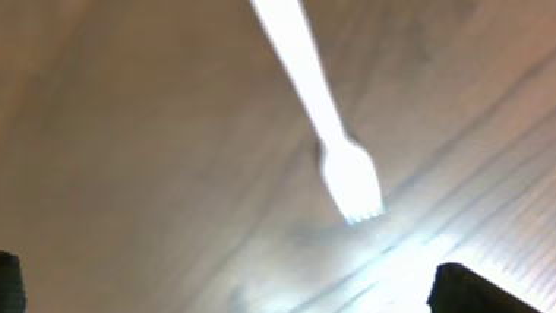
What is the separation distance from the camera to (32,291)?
0.30 meters

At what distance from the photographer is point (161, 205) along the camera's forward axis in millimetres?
290

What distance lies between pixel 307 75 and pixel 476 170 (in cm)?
11.3

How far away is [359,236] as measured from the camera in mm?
299

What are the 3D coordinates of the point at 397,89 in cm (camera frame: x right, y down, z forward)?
(6.7, -3.8, 27.7)

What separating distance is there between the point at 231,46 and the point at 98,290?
7.04 inches

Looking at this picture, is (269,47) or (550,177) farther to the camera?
(550,177)

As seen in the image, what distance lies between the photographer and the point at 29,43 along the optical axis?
0.26 meters

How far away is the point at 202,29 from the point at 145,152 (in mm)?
81

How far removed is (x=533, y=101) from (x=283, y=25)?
14.7 cm

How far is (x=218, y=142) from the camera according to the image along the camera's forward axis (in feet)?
0.92

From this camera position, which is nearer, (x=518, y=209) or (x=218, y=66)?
(x=218, y=66)

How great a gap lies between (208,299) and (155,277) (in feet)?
0.12

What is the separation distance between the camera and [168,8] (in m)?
0.26

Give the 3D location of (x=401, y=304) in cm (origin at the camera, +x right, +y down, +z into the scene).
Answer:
(7.5, 9.1, 31.1)

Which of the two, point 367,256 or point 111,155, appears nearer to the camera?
point 111,155

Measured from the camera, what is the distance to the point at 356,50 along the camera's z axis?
0.27 m

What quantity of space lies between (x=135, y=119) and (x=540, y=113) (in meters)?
0.23

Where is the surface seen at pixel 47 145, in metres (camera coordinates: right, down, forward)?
(-0.142, -0.007, 0.278)

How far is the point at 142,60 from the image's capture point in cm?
26.7

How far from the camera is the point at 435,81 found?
0.28 metres
